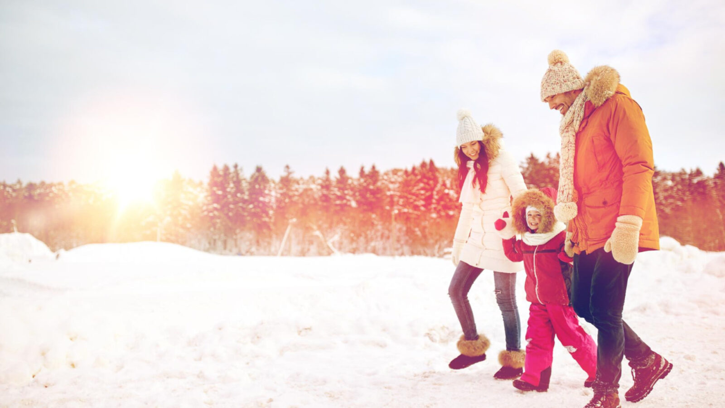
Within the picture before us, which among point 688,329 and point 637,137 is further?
point 688,329

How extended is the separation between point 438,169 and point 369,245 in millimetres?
10851

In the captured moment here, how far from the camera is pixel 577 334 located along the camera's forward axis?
3061 millimetres

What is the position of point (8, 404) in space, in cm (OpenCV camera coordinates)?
(-284, 160, 316)

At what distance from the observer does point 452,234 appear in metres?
36.4

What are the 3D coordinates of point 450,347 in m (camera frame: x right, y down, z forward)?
(1.05, 1.72, 4.71)

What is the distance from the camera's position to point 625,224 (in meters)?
2.35

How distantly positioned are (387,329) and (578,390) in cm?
255

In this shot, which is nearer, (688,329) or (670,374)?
(670,374)

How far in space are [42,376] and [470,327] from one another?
4.14m

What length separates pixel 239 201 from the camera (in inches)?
1726

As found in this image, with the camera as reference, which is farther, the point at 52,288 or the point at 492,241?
the point at 52,288

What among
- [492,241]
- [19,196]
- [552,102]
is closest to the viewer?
[552,102]

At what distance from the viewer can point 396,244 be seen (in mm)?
41656

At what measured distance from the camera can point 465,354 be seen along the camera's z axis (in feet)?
12.3

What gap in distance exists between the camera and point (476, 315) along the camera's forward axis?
6273mm

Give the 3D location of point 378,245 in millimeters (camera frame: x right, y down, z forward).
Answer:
(1669, 4379, 42094)

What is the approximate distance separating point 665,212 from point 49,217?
71443 mm

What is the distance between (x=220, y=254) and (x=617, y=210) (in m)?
46.1

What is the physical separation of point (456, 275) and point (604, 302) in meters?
1.43

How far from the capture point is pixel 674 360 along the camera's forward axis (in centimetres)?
364

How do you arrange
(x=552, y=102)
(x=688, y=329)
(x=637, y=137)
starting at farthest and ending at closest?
(x=688, y=329) → (x=552, y=102) → (x=637, y=137)

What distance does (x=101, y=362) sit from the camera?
13.6 ft
